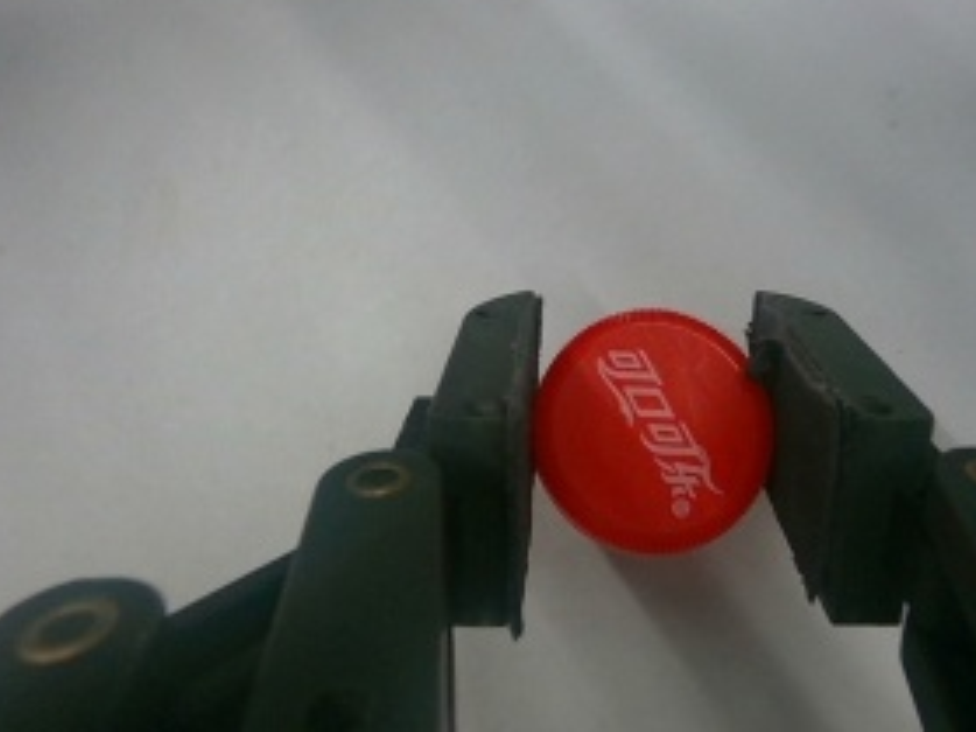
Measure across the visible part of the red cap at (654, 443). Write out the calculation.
Real span ≈ 2.7 cm
Opposite edges: (654, 309), (654, 555)
Span in pixels = 555 - 309 = 246 px
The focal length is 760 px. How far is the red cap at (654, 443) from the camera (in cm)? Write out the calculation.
Distance = focal length * real span / span in pixels = 760 * 2.7 / 246 = 8.3 cm
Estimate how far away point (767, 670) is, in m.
0.105
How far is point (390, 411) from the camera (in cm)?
12.4
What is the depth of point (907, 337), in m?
0.116
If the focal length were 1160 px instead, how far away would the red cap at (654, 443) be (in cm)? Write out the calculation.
Distance = focal length * real span / span in pixels = 1160 * 2.7 / 246 = 12.7 cm
